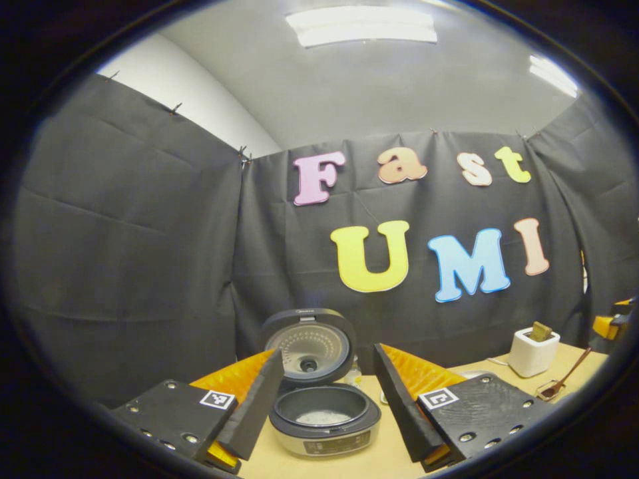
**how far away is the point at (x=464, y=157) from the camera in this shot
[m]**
That's 0.899 m.

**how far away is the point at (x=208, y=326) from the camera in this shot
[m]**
That's 0.795 m.

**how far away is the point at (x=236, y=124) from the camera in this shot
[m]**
That's 1.958 m.

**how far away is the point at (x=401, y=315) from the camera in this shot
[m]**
That's 0.788 m.

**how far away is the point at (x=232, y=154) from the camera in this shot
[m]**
That's 1.255 m.

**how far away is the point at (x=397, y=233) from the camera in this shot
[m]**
That's 0.876 m.

